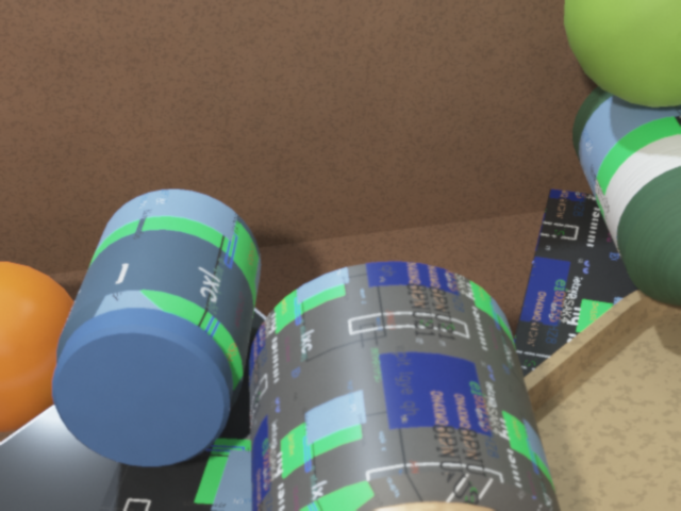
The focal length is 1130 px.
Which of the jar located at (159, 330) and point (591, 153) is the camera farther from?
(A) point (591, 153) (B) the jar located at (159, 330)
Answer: A
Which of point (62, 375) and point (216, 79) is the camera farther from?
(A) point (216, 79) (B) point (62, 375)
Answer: A
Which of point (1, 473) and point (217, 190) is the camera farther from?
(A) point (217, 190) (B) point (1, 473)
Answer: A
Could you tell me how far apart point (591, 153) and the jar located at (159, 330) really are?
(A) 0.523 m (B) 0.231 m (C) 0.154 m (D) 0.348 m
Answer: B
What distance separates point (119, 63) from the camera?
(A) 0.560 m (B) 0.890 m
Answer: A
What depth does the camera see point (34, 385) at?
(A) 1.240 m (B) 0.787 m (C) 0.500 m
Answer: C
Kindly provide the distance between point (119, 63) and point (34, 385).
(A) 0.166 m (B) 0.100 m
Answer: A
